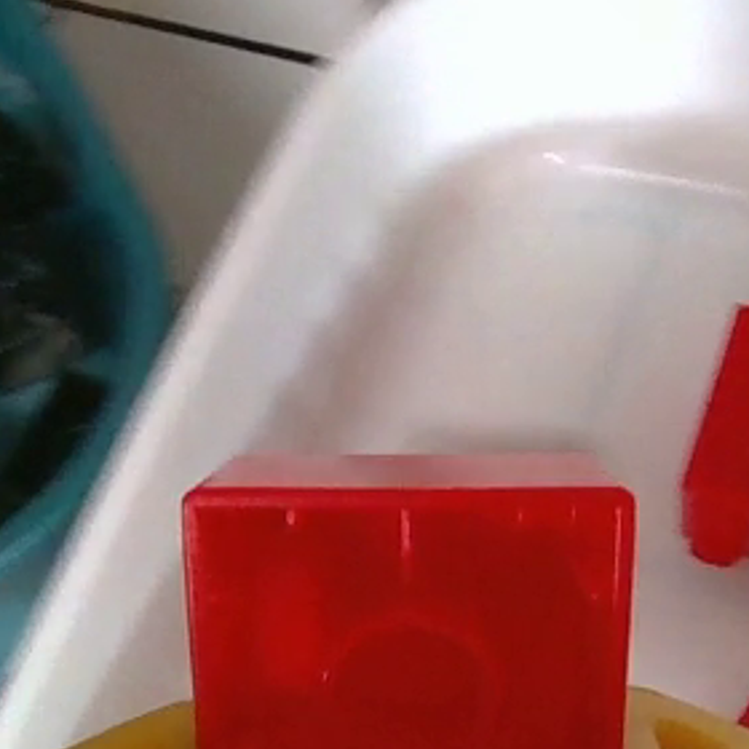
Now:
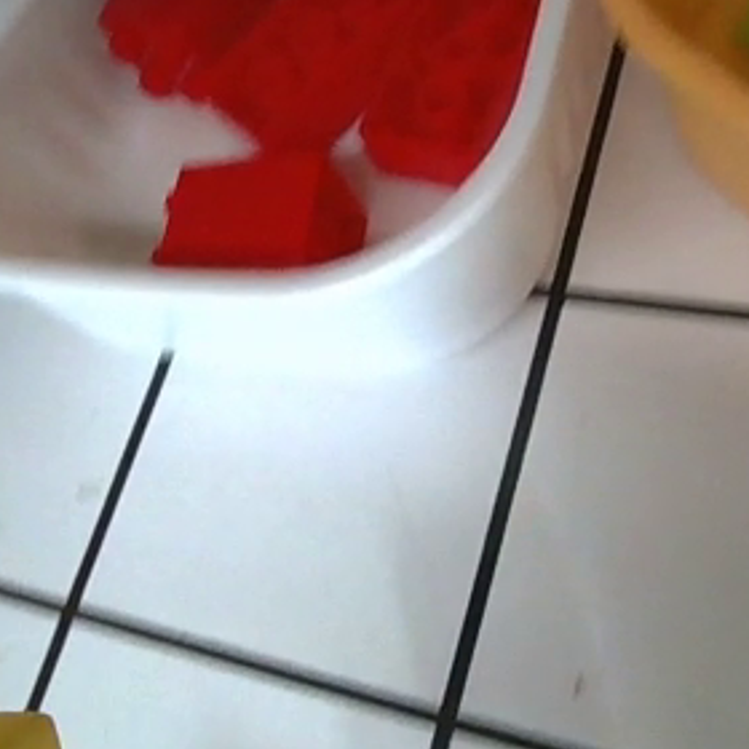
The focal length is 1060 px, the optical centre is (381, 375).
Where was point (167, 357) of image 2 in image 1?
out of view
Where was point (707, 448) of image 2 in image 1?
out of view
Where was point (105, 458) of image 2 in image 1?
out of view
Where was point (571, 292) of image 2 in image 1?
out of view
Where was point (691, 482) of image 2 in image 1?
out of view
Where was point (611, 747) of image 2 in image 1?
out of view
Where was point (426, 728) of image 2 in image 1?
out of view
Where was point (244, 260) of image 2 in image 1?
out of view
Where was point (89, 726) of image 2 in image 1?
out of view
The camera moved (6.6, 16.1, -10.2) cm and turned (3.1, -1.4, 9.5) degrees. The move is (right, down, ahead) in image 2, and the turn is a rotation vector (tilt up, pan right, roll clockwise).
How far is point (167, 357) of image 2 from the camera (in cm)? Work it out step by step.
In image 1: out of view, so can't triangulate
Estimated depth ≈ 28.1 cm
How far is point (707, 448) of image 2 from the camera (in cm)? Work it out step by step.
In image 1: out of view, so can't triangulate
Estimated depth ≈ 22.3 cm
